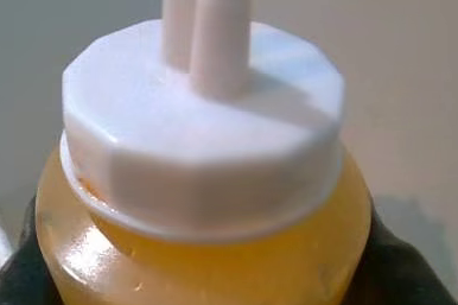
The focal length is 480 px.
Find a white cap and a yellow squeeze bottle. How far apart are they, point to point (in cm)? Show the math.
White cap: pixel (151, 129), depth ≈ 5.5 cm
Yellow squeeze bottle: pixel (204, 197), depth ≈ 5.5 cm
Offset across the image ≈ 1.0 cm
Depth offset = 5.5 − 5.5 = 0.0 cm
Total distance = √(offset across the image² + depth offset²) = √(1.0² + 0.0²) = 1.0 cm
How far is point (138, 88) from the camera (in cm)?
5.9
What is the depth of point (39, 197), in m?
0.068
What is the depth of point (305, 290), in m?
0.061
